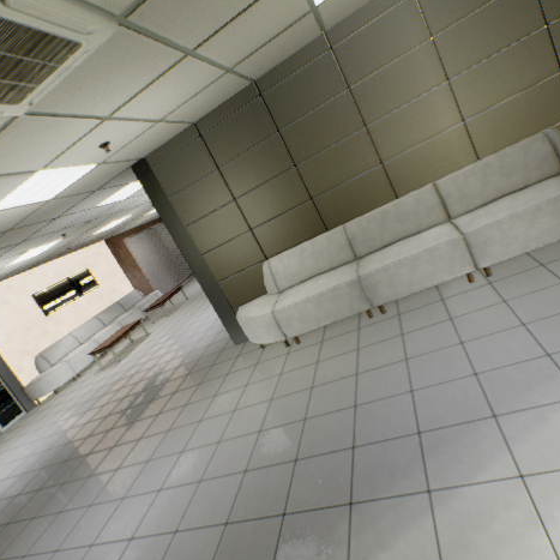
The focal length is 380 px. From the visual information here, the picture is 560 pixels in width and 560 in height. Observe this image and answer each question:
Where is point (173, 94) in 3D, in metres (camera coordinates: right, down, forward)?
(-1.09, -1.88, 3.85)

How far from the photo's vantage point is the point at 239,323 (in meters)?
5.72

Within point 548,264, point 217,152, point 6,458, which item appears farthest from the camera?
point 6,458

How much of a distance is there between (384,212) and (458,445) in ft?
10.5

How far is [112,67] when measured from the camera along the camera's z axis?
271 cm

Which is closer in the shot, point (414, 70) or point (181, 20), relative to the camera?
point (181, 20)

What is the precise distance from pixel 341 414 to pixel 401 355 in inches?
34.8

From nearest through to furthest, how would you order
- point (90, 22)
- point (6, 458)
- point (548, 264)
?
1. point (90, 22)
2. point (548, 264)
3. point (6, 458)

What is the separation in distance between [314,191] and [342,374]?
2.57 meters

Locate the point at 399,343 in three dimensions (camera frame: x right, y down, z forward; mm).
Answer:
(1227, 661, 4043)

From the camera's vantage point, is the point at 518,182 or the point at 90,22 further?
the point at 518,182

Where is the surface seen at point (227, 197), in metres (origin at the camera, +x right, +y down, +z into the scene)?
(-0.79, -1.21, 5.61)

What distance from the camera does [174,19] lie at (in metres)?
2.57

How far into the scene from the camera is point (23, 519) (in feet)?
14.3

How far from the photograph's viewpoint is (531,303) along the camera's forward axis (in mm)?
3611

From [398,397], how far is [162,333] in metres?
8.07

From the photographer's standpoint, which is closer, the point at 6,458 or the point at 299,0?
the point at 299,0

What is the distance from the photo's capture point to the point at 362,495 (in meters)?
2.53

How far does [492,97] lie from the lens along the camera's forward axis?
15.0 ft

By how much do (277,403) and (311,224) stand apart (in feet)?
8.45

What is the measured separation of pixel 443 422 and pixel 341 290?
2242 mm

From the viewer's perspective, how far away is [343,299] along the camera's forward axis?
4849mm

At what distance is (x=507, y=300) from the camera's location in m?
3.84
